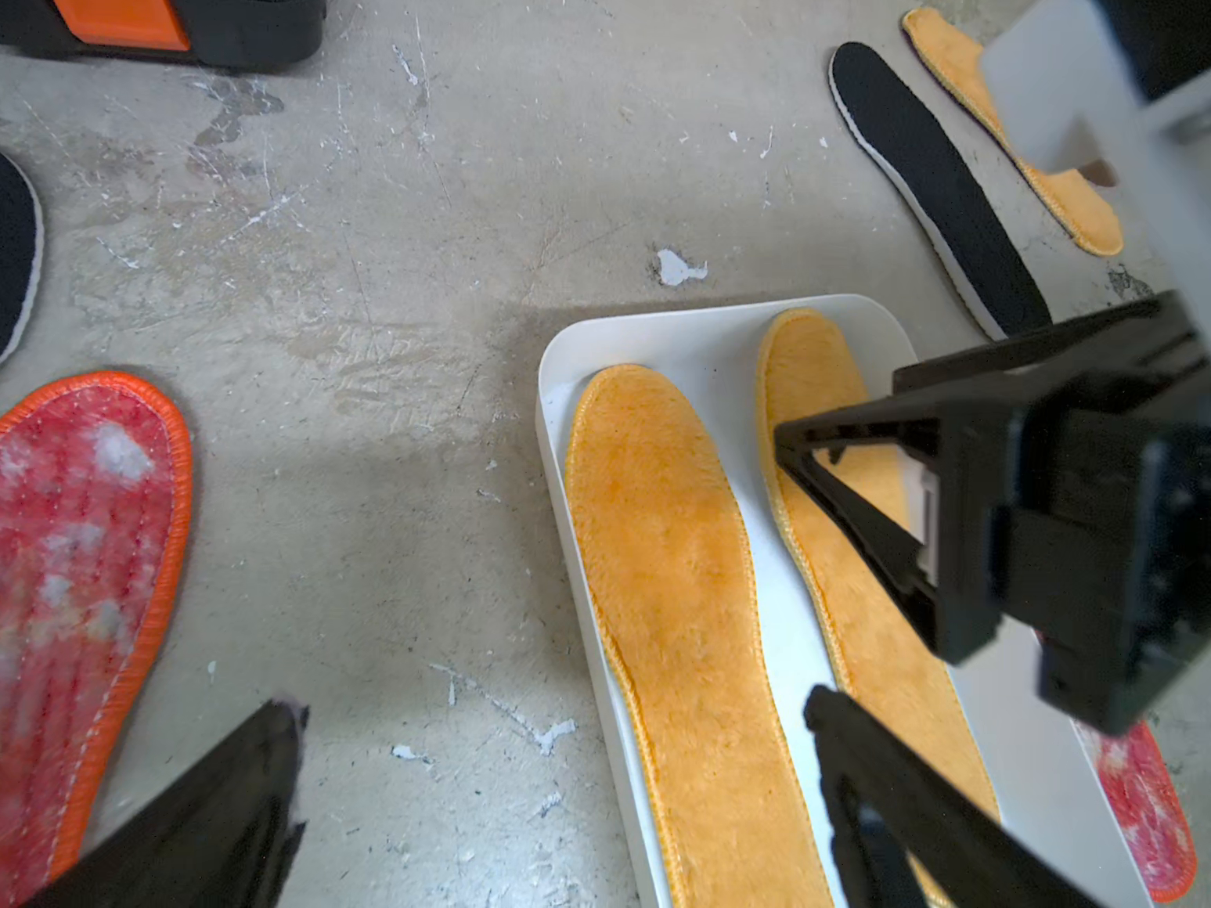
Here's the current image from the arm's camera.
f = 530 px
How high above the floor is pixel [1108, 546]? 14.4 cm.
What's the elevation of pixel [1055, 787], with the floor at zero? 3.1 cm.
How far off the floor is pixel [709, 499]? 1.7 cm.
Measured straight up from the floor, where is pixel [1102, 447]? 15.1 cm.
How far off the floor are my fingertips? 10.9 cm.
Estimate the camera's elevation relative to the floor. 21.2 cm.
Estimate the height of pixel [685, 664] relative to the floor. 1.6 cm.
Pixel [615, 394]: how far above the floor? 1.6 cm.
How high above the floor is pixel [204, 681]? 0.0 cm.
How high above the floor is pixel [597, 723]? 0.0 cm.
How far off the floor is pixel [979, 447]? 13.5 cm.
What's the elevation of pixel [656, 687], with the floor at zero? 1.5 cm.
